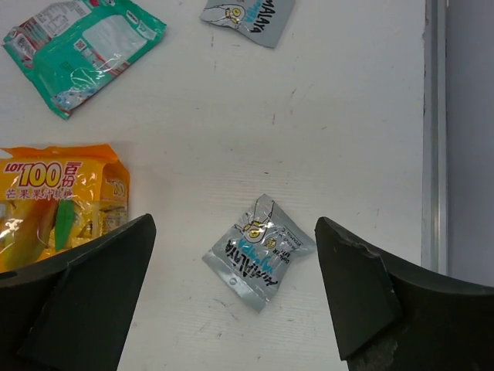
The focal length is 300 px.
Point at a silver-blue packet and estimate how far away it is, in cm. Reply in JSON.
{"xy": [259, 19], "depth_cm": 39.2}
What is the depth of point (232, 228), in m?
0.362
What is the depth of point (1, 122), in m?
0.384
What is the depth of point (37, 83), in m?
0.375
